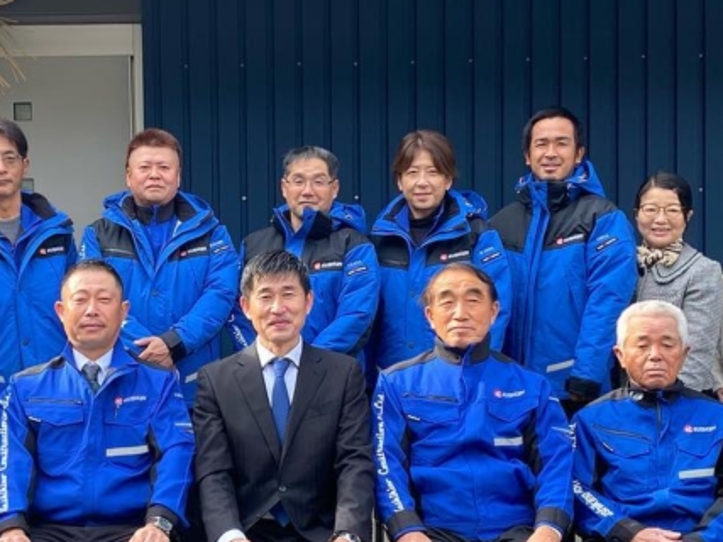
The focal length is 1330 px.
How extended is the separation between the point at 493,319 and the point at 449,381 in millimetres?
277

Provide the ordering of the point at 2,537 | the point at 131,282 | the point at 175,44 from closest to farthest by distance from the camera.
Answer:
the point at 2,537 → the point at 131,282 → the point at 175,44

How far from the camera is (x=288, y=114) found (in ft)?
20.4

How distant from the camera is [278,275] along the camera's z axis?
415cm

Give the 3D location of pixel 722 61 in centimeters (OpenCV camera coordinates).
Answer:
(166, -96, 644)

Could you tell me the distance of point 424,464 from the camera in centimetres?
416

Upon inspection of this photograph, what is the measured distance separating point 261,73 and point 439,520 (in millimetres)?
2753

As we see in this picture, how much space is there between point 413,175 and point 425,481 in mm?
1152

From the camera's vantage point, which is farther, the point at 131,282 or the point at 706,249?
the point at 706,249

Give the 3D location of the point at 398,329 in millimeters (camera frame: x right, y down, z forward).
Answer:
(129, 209, 4779)

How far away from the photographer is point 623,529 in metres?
4.06

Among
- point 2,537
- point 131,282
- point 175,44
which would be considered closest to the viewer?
point 2,537

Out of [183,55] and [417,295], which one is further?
[183,55]

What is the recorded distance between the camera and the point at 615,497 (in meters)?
4.18

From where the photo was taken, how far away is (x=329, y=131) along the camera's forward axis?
20.5 feet

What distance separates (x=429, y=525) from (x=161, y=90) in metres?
2.81

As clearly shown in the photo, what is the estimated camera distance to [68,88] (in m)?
6.39

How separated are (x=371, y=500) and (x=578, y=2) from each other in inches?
125

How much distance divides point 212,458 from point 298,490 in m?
0.28

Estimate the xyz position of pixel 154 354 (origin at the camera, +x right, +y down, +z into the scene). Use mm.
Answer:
(-683, 277, 4359)

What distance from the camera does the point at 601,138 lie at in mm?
6378

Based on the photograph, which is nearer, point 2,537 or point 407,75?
point 2,537

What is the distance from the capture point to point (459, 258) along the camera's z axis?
4.69 meters
